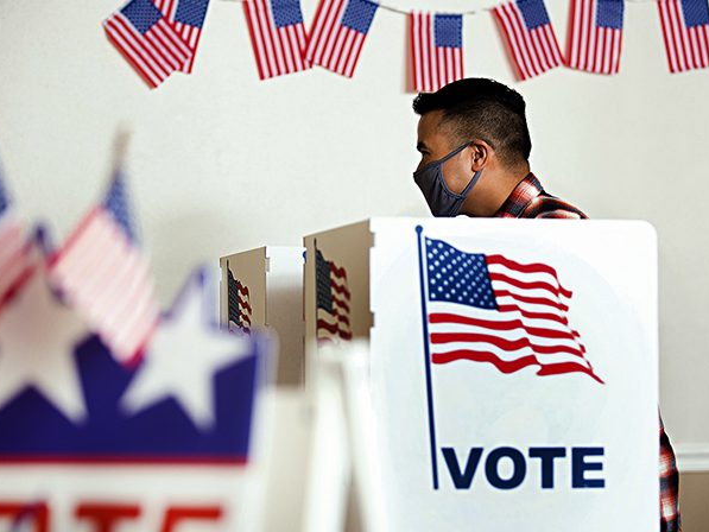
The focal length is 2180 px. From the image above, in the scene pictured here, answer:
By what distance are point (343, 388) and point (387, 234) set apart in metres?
1.11

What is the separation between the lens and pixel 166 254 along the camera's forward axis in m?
5.97

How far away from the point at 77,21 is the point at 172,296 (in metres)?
0.79

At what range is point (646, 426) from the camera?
3.22m

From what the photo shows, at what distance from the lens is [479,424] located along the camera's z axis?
3051mm

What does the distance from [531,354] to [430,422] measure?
0.21 m

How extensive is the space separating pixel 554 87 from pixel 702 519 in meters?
1.36

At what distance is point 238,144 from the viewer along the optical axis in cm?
606

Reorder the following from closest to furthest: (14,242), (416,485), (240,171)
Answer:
1. (14,242)
2. (416,485)
3. (240,171)

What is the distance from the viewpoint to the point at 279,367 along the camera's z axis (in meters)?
4.39

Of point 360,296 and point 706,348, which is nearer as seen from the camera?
point 360,296

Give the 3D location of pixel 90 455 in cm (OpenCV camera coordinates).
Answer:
(-22, 16, 180)

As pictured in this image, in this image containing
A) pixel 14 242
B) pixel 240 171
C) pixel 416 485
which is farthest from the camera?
pixel 240 171

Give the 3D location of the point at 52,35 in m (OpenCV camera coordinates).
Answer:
(-0.81, -0.62, 5.84)

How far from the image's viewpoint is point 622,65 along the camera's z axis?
6.51 m

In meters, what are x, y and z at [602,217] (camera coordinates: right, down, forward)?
(0.73, -0.14, 6.43)

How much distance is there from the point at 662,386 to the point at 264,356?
477 centimetres

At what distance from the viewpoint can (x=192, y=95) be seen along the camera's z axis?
6.01 metres

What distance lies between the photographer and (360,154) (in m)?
6.21

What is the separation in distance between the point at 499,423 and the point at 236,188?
10.0ft

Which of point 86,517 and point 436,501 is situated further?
point 436,501

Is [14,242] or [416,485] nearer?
[14,242]

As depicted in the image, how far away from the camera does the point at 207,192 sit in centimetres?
600
